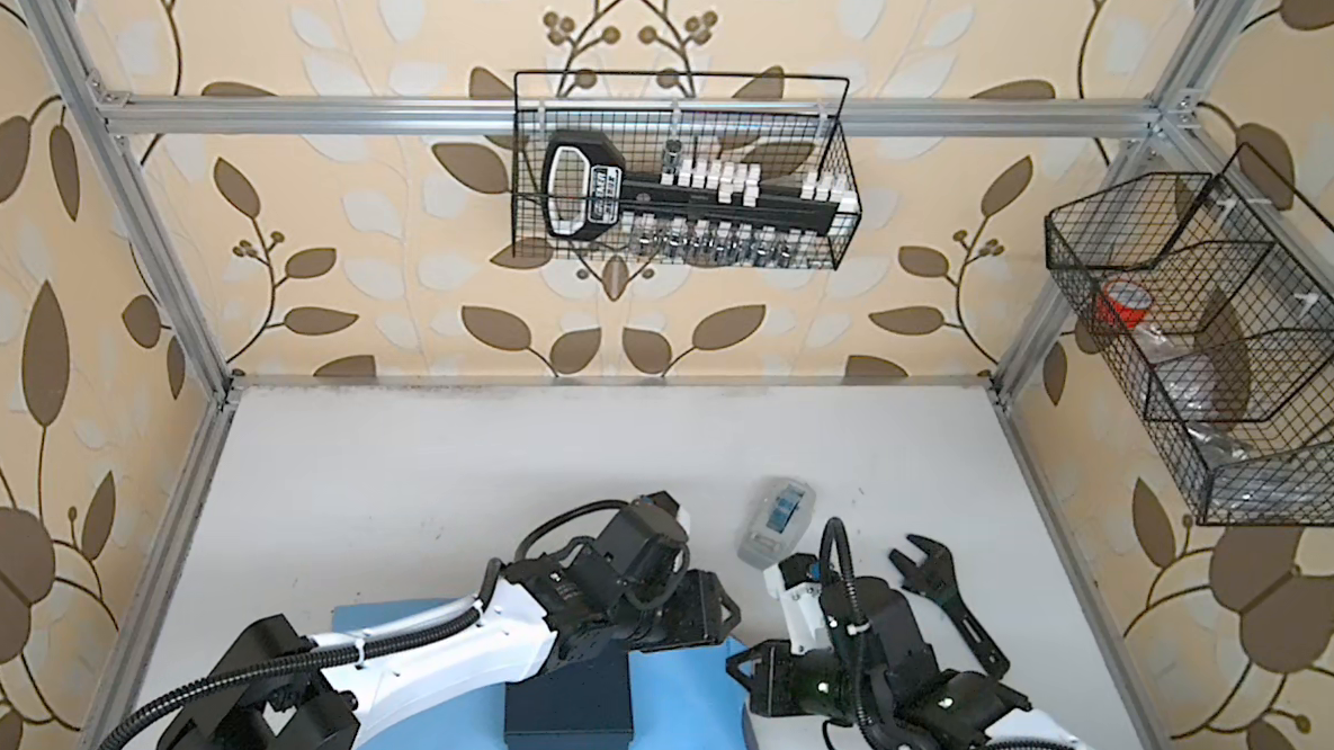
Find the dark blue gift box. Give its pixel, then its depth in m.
(585, 710), 0.842 m
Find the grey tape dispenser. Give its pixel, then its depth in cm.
(779, 509), 102.1 cm
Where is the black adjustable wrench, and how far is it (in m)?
(934, 576), 1.004 m
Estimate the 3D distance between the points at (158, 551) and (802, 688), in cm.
84.6
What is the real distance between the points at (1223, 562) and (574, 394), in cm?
79.5
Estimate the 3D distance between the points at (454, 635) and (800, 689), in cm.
35.0
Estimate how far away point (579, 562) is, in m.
0.67
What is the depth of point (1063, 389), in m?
1.15
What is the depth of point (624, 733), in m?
0.84
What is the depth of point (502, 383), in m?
1.23
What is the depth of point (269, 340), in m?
1.21
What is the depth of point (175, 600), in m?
1.01
